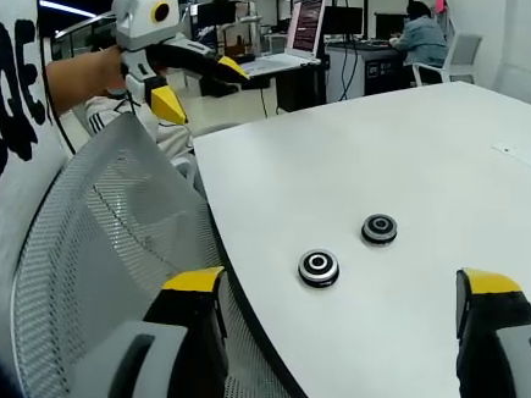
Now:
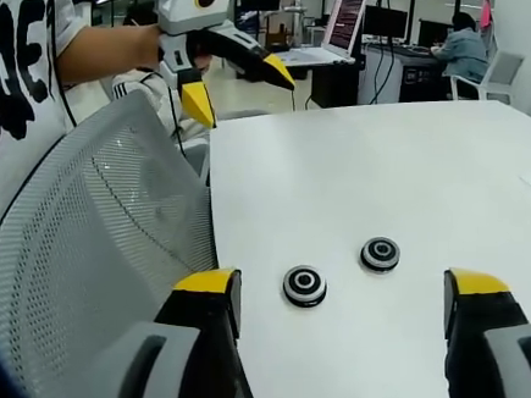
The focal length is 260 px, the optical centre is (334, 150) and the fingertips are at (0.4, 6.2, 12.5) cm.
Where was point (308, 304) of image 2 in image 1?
[324, 284]
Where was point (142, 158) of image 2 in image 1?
[142, 178]
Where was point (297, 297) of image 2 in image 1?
[313, 278]
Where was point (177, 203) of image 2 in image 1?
[182, 219]
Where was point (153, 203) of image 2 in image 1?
[159, 223]
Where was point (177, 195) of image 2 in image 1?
[180, 212]
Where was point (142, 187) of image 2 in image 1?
[148, 206]
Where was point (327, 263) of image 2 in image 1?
[334, 243]
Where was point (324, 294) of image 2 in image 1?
[337, 273]
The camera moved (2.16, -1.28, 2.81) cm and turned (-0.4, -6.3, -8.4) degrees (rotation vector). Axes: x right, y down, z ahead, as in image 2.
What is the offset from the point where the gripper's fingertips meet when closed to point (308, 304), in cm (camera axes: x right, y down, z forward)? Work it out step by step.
In image 1: (324, 284)
Lens distortion: large, but it mostly cancels out here
Without the rotation = (324, 284) rotated by (0.4, 6.3, 8.4) degrees = (333, 281)
Disparity in x = 333 - 308 = 25 px
Pixels from centre = 333 - 334 = -1 px
Depth = (focal length * move right - pixels from centre * move ahead) / disparity = (260 * 2.16 - (-1) * 2.81) / 25 = (561.6 - (-2.81)) / 25 = 564.41 / 25 = 22.6 cm
Right of the camera ≈ -2.6 cm
Down from the camera ≈ 15.4 cm
From the fingertips = (right, down, depth) - fingertips = (-2.6, 15.4, 22.6) - (0.4, 6.2, 12.5) = (-3.0, 9.2, 10.1) cm
Between the fingers? no
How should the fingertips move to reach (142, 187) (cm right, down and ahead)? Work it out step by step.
In image 1: (148, 206)
Lens distortion: too large to triangulate
Estimated depth ≈ 22.8 cm
Right of the camera ≈ -21.4 cm
Down from the camera ≈ 4.1 cm
From the fingertips = (right, down, depth) - fingertips = (-21.4, 4.1, 22.8) - (0.4, 6.2, 12.5) = (-21.8, -2.1, 10.3) cm
Between the fingers? no
